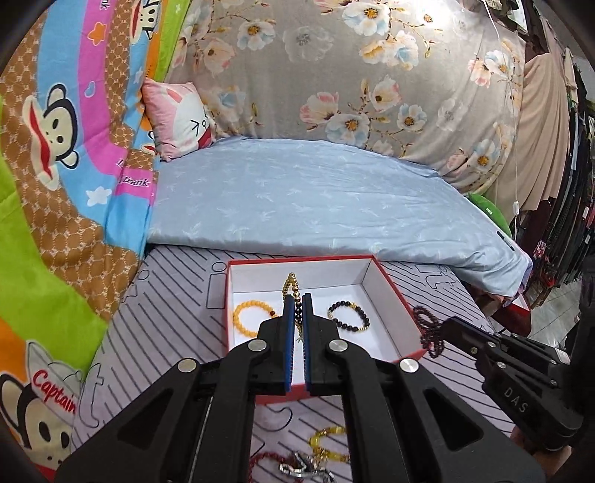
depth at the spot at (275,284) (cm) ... 34
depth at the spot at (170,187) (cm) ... 53
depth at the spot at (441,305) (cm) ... 36
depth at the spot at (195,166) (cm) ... 68
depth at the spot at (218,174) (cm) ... 64
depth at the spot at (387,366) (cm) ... 6
